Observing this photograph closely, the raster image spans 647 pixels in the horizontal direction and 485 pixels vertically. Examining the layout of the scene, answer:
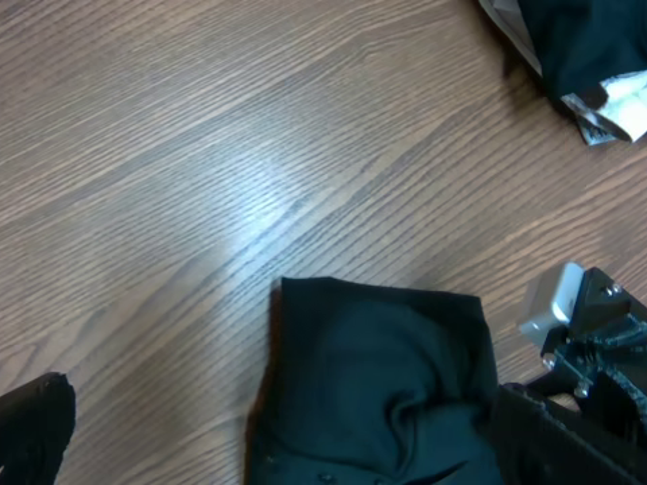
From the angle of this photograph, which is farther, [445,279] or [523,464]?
[445,279]

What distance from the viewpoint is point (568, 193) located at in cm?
42.5

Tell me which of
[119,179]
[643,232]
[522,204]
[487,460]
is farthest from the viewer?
[643,232]

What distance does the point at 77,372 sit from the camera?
0.32m

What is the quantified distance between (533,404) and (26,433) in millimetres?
93

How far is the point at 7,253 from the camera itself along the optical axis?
12.23 inches

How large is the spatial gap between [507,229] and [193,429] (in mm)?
318

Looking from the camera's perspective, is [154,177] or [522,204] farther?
[522,204]

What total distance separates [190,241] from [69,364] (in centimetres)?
13.0

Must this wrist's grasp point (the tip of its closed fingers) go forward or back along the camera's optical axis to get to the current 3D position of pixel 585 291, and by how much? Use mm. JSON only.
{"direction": "forward", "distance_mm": 116}

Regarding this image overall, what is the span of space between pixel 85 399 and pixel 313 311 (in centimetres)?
18.6

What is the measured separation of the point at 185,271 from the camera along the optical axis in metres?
0.34

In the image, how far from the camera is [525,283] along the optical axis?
16.08 inches

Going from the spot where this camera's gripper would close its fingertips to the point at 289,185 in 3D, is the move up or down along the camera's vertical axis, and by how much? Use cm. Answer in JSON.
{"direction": "up", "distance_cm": 8.2}

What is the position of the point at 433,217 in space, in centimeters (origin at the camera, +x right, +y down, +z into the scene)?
(9.5, -2.2, 39.3)

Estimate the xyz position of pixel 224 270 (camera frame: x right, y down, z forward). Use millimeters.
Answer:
(-80, 22, 347)

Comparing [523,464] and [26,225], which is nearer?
[523,464]

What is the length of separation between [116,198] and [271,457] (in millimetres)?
224

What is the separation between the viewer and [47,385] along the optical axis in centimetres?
8.2

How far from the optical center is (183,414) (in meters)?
0.33

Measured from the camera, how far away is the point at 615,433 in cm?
21.8

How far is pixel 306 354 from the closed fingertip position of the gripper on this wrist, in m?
0.21

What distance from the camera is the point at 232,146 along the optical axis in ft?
1.17

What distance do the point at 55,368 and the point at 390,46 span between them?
1.261 feet

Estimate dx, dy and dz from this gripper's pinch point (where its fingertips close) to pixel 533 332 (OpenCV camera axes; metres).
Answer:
(0.107, 0.008, 0.119)

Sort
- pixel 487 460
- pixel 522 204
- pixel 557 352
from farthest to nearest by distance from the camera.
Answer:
pixel 522 204 > pixel 487 460 > pixel 557 352

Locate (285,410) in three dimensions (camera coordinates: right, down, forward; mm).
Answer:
(-27, 114, 296)
